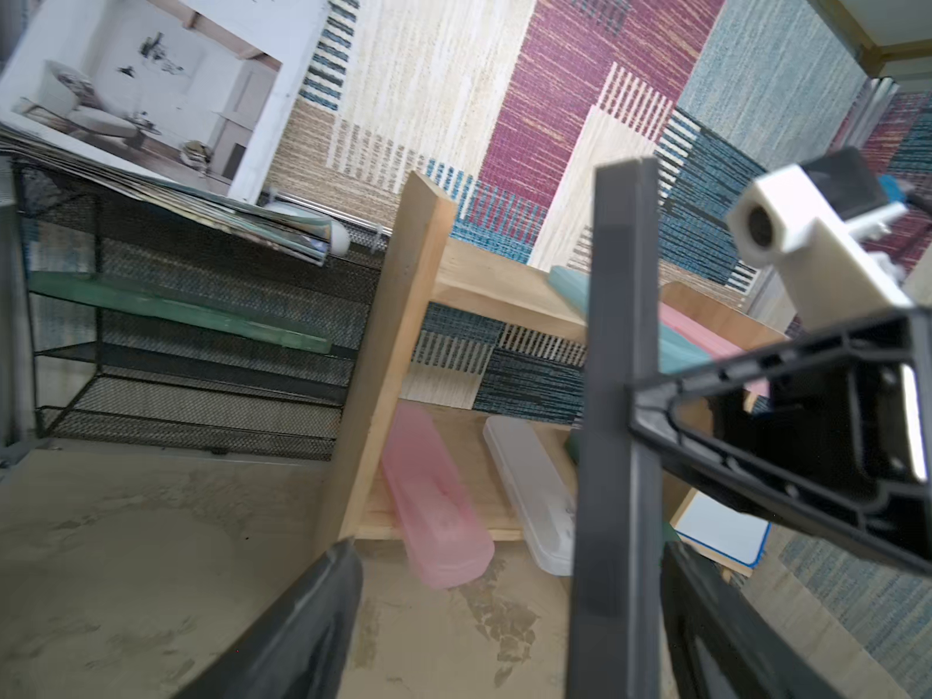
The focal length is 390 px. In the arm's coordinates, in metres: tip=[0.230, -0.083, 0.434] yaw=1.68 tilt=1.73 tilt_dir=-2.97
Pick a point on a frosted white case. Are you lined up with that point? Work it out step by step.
Frosted white case: at (530, 491)
Going straight down, the gripper lands: below the picture
Error right in the picture ≈ 0.087 m
Error up in the picture ≈ 0.292 m
Picture right, in the arm's axes = (cos(yaw), sin(yaw)) = (cos(1.68), sin(1.68)) = (-0.109, 0.994)
Picture up, in the arm's axes = (-sin(yaw), cos(yaw)) = (-0.994, -0.109)
Move = error right × picture right + error up × picture up = 0.087 × (-0.109, 0.994) + 0.292 × (-0.994, -0.109) = (-0.300, 0.055) m
Target = tip + move = (0.230, -0.083) + (-0.300, 0.055) = (-0.070, -0.028) m
Distance to move = √((-0.300)² + 0.055²) = 0.305 m
Lined up (within 0.02 m)? 0.305 ≥ 0.02, so no
